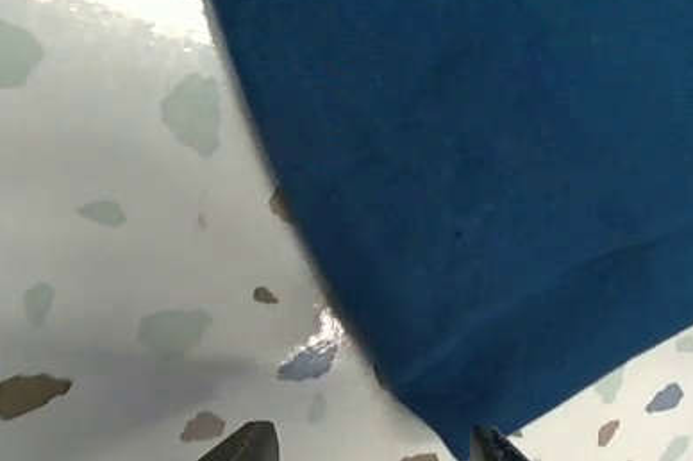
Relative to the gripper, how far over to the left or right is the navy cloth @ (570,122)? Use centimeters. Right 4.8 cm.
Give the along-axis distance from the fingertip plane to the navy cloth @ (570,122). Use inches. Around 2.8 in.
